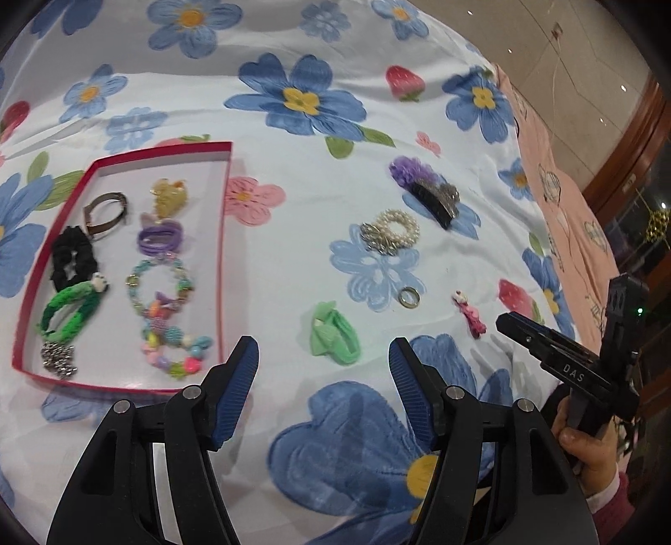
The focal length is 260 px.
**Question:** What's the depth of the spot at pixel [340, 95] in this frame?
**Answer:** Approximately 45.6 cm.

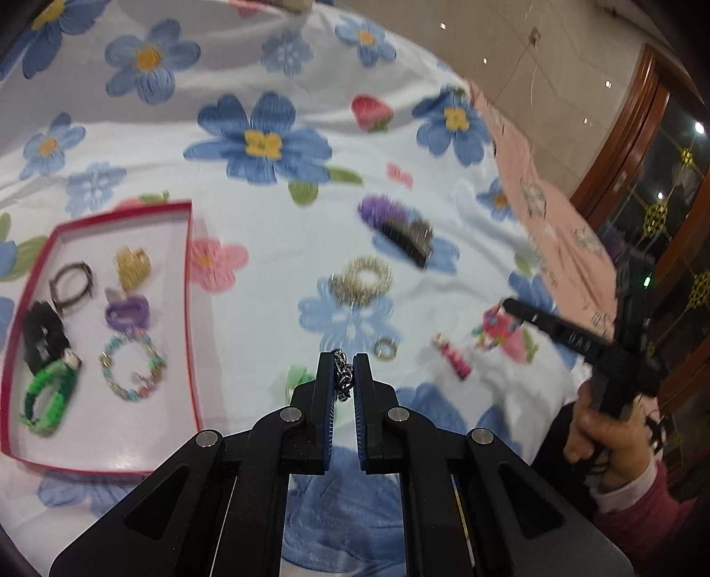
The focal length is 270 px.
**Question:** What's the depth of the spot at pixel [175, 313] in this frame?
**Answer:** Approximately 21.5 cm.

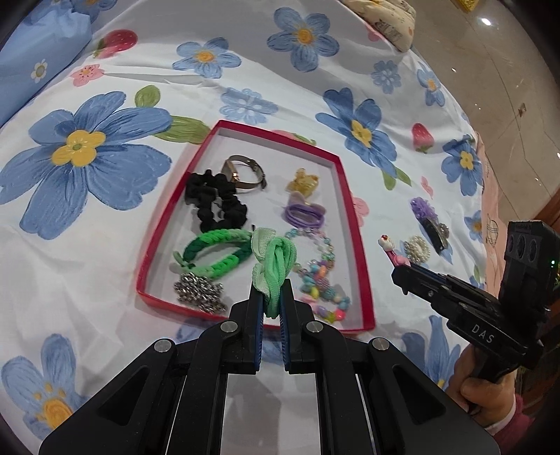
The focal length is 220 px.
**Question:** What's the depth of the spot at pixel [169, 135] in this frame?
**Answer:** Approximately 25.8 cm.

